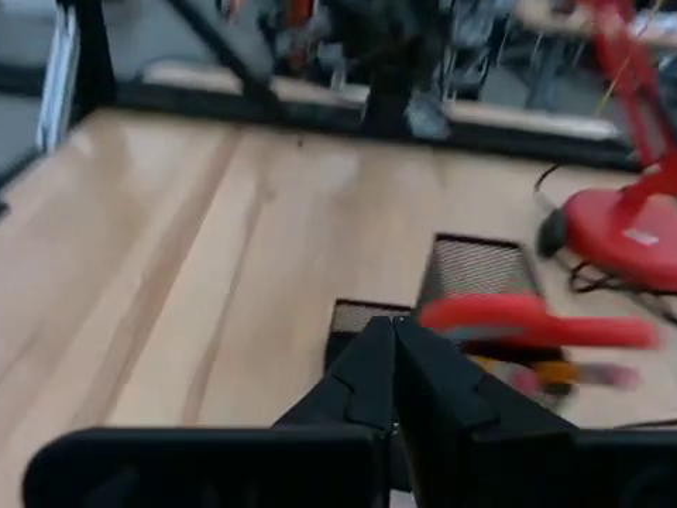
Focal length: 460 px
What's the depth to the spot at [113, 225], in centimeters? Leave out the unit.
39.0
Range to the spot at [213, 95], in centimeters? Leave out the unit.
58.0
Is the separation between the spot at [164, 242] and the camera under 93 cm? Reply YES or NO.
YES
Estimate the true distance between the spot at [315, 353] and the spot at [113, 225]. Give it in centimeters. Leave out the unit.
21.4
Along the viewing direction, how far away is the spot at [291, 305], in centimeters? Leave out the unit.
34.3
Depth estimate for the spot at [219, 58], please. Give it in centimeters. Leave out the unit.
52.5
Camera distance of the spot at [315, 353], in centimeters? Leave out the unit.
31.1
